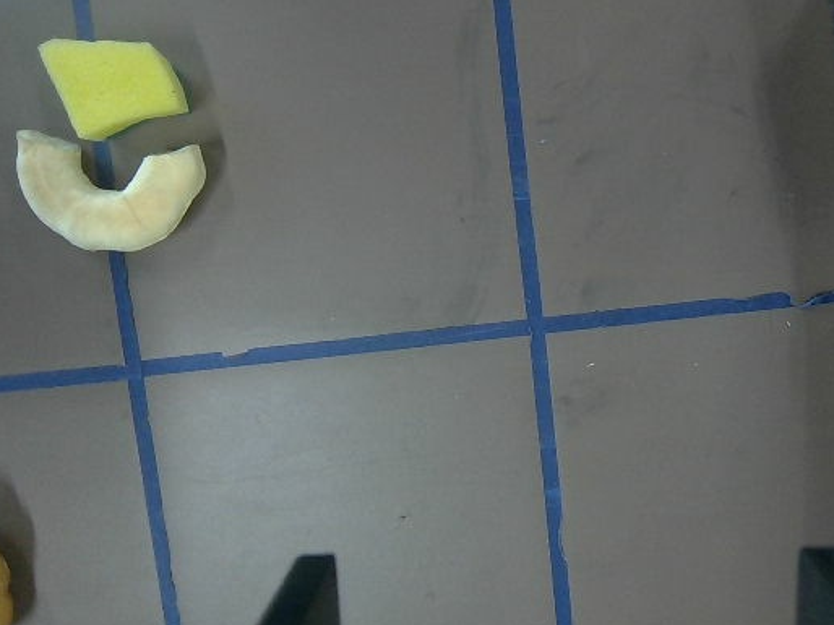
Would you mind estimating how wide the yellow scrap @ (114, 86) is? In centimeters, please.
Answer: 6.2 centimeters
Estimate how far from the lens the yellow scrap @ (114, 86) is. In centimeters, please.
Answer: 41.5 centimeters
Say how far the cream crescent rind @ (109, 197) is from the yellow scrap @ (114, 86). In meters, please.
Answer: 0.061 meters
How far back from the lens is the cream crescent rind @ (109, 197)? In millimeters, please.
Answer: 424 millimeters
